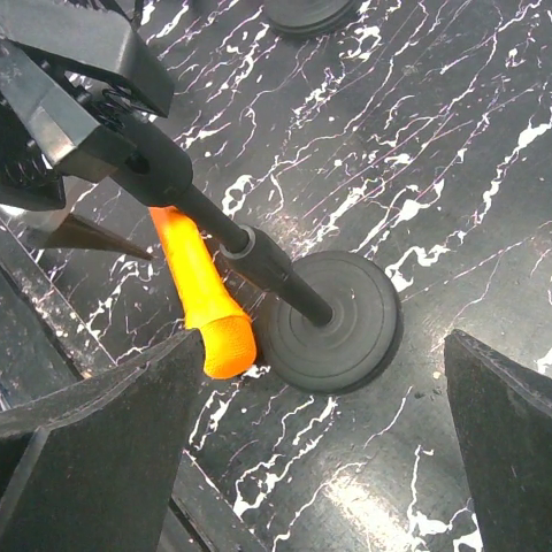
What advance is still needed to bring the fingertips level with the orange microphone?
4.4 inches
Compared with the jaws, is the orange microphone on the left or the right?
Left
